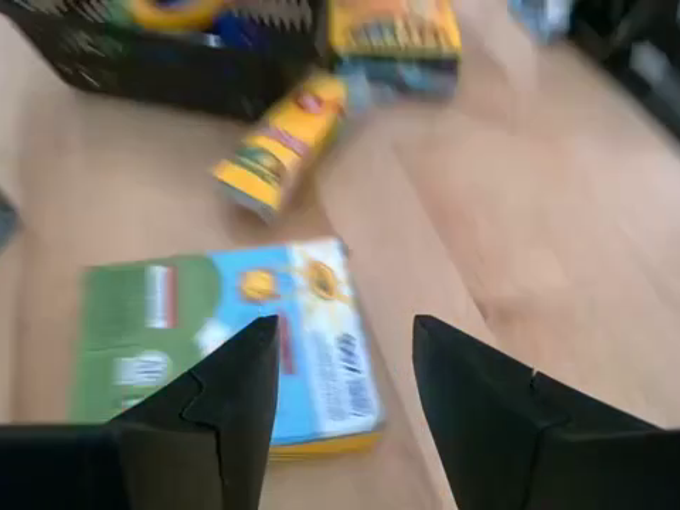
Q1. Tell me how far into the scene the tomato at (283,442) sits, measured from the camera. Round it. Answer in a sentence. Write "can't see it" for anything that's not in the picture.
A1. can't see it

Q2. i need the depth for the packet at (327,343)
Round it. Answer in a sentence. Write "can't see it" for anything that's not in the picture.
A2. The camera is 16 cm from the packet at (327,343).

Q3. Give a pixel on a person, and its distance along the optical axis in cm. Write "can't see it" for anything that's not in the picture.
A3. can't see it

